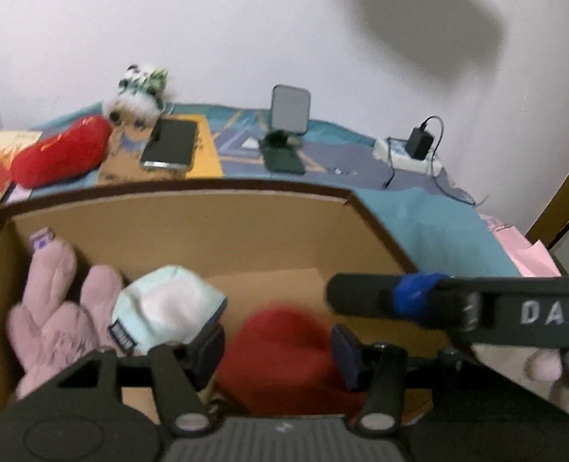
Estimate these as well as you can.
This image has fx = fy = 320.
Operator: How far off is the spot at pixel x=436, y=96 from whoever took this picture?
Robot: 26 inches
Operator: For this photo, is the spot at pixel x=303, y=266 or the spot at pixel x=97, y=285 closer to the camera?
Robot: The spot at pixel x=97, y=285
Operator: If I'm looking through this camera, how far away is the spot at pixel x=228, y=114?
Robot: 24 inches
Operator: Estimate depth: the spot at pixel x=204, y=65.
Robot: 20 inches
